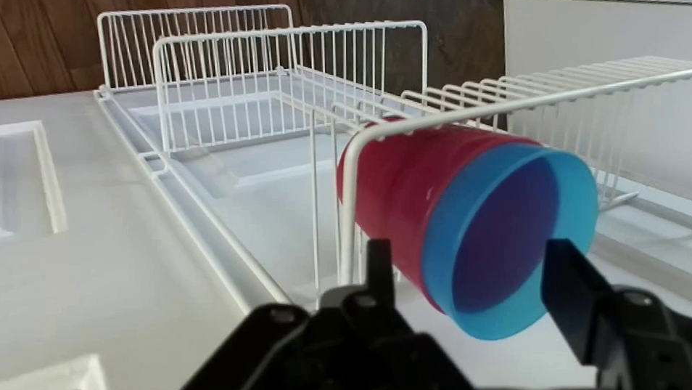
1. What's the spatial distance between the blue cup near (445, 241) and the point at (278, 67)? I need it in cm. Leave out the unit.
88
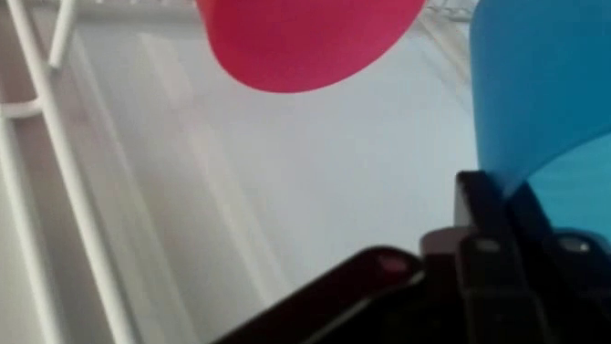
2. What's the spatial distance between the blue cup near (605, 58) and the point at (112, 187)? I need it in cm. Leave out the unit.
19
